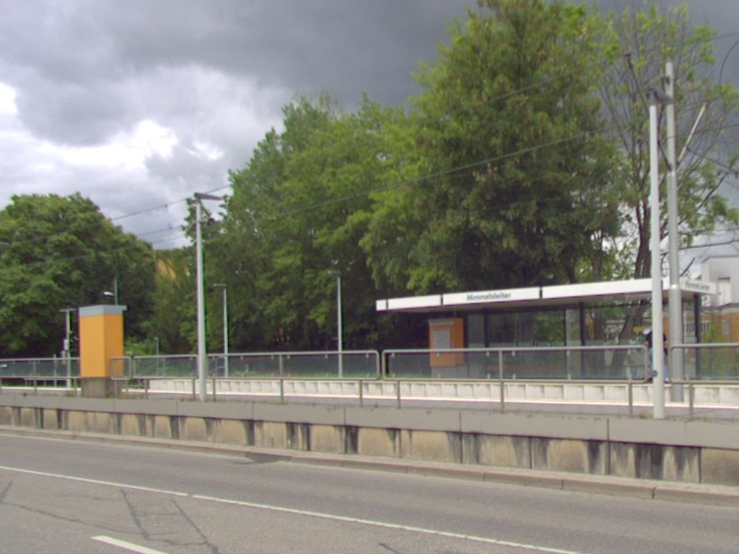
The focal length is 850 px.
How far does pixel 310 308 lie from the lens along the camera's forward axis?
4656cm

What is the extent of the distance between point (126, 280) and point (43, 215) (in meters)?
8.17

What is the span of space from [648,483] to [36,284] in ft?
199

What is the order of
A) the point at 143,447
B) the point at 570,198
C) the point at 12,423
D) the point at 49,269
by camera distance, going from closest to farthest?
the point at 143,447
the point at 12,423
the point at 570,198
the point at 49,269

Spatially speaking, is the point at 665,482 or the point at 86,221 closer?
the point at 665,482

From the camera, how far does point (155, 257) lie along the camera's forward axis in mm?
70507

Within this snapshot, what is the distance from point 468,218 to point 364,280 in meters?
17.7

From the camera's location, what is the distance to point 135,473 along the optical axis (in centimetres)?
1252

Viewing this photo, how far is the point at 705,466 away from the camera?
9.35 m

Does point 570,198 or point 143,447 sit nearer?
point 143,447

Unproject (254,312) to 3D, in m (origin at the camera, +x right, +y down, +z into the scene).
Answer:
(-6.79, 2.08, 51.71)

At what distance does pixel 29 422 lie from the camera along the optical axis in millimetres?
21424

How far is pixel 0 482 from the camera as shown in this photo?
11.8 m

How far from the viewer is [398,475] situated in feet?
37.6

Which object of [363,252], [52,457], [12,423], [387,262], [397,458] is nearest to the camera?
[397,458]

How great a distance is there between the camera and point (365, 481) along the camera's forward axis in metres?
11.1

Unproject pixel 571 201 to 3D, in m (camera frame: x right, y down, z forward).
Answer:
(7.08, -2.56, 29.29)

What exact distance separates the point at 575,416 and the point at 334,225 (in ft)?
108

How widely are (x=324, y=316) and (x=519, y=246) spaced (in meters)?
17.9

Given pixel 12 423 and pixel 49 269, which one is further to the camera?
pixel 49 269

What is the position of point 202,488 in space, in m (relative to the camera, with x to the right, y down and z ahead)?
(-2.09, 2.60, 10.69)

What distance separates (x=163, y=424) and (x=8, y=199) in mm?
58451

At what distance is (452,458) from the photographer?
12.1m
